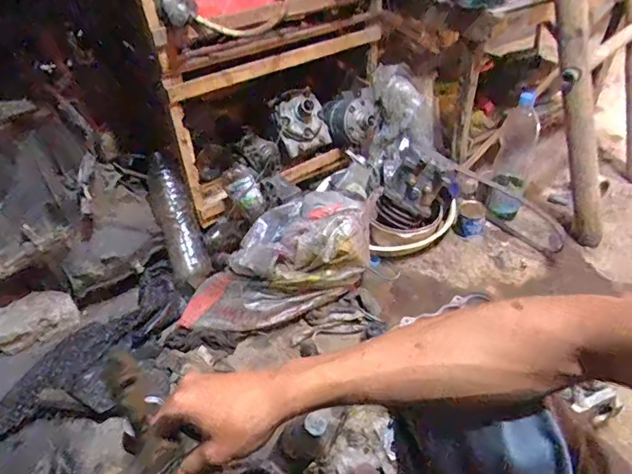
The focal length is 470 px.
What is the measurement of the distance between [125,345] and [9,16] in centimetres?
65.3

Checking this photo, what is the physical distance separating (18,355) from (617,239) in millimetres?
1405

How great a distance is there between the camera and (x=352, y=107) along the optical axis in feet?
3.910

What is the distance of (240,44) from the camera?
963 millimetres

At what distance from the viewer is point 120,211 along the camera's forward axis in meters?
1.047

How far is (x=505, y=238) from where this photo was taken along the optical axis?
1162 millimetres

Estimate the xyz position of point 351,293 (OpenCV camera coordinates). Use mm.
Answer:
(77, 122, 1011)

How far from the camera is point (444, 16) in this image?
1195 mm

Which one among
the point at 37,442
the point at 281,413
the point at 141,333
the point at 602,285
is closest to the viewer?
the point at 281,413

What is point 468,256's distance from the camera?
1150mm

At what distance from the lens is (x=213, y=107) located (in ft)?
3.772

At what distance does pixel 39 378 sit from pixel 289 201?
2.087ft

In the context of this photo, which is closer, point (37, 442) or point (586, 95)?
point (37, 442)

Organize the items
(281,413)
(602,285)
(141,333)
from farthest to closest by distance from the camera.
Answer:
(602,285)
(141,333)
(281,413)

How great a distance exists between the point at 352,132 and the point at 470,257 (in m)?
0.435

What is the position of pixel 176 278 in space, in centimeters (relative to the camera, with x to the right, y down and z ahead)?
(-32.9, 9.7, 109.8)

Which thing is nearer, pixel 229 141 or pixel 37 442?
pixel 37 442

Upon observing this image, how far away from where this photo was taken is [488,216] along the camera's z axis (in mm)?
1197

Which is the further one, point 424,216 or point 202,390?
point 424,216

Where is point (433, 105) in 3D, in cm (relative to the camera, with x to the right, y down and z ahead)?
(28.9, -32.4, 114.7)

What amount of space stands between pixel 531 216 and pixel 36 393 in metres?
1.151

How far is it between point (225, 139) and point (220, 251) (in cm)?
31.8

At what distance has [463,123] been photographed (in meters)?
1.171
